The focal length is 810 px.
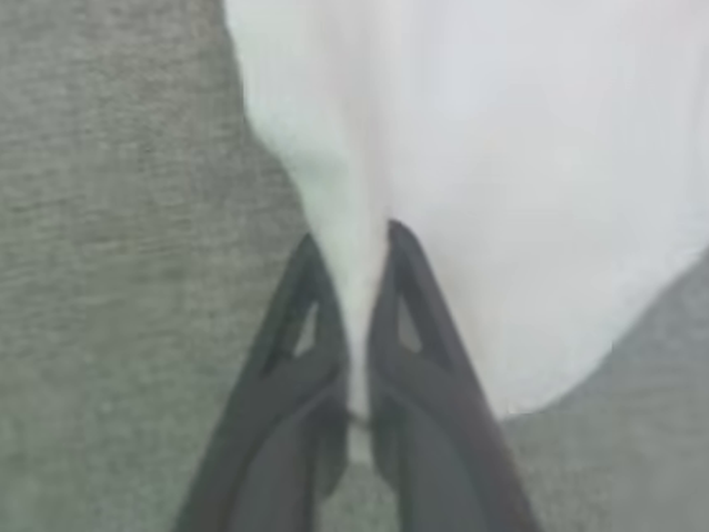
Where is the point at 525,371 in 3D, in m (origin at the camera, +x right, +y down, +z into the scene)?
(0.028, 0.017, 0.132)

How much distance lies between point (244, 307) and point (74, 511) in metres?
0.039

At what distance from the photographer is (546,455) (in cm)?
13.7

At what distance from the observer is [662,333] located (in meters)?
0.139

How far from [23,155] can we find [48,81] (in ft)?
0.039

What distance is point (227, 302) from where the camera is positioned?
0.128m

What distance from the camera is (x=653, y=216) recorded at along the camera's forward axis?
0.429 ft

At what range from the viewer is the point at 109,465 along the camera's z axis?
126mm

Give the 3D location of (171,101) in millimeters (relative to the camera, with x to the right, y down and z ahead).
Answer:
(-28, -26, 126)

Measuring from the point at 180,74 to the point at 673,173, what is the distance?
8.2 cm

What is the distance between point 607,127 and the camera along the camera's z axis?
0.128 meters

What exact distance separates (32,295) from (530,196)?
0.078 meters

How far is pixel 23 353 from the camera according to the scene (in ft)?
0.406

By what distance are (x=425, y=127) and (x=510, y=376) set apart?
0.042m

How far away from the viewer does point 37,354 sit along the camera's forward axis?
12.4 cm

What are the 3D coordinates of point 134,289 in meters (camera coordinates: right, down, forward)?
(-0.033, 0.003, 0.126)

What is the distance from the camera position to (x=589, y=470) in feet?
0.455

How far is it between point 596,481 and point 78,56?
0.360 feet
